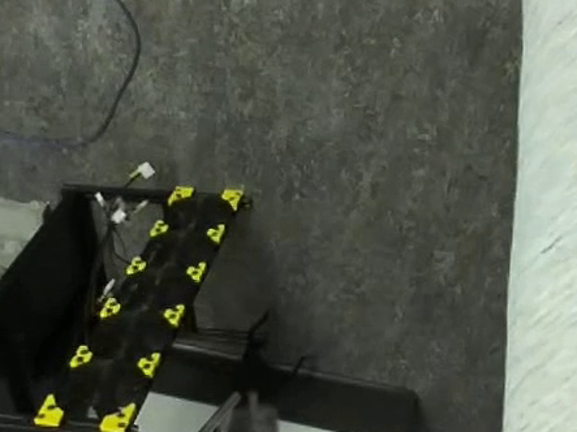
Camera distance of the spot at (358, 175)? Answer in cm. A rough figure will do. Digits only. 200
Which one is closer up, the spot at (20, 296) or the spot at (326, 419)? spot at (20, 296)
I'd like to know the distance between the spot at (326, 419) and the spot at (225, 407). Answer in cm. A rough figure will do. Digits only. 24
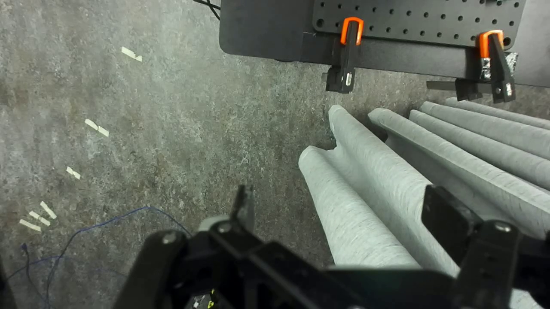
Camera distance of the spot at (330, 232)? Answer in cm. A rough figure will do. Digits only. 72
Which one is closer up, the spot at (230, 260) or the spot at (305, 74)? spot at (230, 260)
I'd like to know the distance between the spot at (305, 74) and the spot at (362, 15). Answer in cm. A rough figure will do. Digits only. 121
